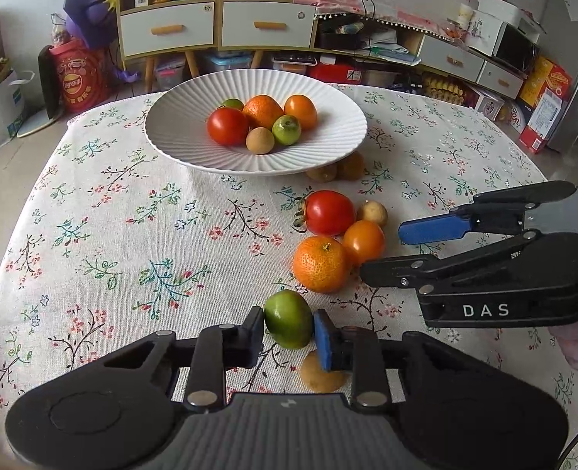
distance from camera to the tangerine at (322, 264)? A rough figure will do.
I'd estimate 168 mm.
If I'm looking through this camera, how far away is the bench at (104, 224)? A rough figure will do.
Estimated at 199 mm.
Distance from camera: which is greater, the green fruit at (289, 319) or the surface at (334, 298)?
The surface at (334, 298), I'd say.
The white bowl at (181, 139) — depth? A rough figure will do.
Estimated at 231 mm.
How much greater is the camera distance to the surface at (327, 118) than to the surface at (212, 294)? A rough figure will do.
Close to 103 mm.
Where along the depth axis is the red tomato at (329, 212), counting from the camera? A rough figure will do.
It's 193 mm away.
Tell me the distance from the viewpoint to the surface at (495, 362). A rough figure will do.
157 mm, roughly.
